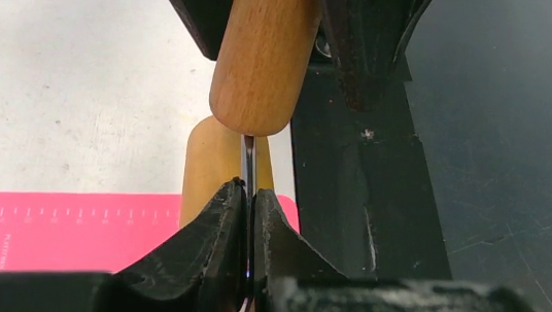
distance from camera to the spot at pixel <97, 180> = 36 centimetres.
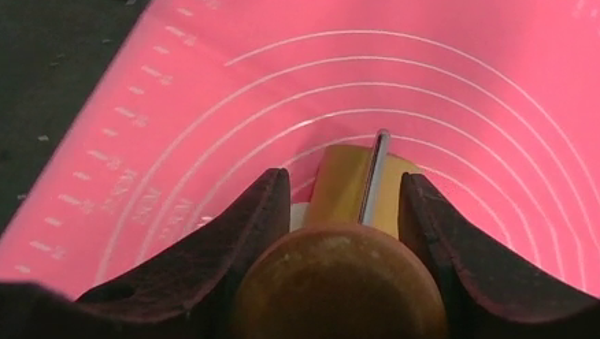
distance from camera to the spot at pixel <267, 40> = 26 centimetres.
